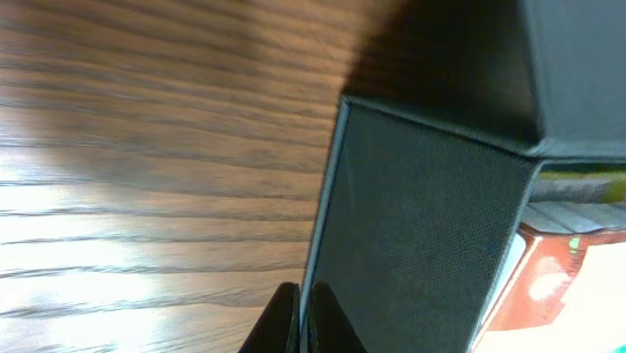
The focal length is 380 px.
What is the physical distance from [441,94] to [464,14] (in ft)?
0.12

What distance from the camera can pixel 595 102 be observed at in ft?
0.37

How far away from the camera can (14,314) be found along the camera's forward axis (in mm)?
117

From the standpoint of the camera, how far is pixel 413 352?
0.14 metres

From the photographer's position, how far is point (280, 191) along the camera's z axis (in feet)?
0.51

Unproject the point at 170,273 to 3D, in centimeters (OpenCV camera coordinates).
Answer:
(-5.4, 3.7, 14.2)

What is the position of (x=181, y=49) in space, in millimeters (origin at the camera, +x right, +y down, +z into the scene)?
(-42, -40, 116)

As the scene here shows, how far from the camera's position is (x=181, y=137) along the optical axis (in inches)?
4.95

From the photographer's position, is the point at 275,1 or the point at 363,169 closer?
the point at 275,1

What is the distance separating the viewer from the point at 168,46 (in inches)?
4.47

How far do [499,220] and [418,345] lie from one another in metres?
0.06

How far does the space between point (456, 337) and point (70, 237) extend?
12.8cm

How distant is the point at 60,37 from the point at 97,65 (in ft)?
0.04

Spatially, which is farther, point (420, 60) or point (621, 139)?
point (420, 60)

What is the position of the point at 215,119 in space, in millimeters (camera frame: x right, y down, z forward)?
(-34, -20, 130)

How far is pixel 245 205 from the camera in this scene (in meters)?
0.15

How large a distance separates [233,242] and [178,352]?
54 millimetres

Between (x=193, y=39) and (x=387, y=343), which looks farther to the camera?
(x=387, y=343)

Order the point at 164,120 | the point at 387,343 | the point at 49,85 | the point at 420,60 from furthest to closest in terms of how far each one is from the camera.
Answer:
the point at 420,60
the point at 387,343
the point at 164,120
the point at 49,85

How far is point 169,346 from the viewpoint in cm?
15.4

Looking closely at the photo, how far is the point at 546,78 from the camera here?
0.341 ft

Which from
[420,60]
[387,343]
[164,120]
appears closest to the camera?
[164,120]

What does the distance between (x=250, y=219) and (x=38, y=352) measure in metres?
0.09
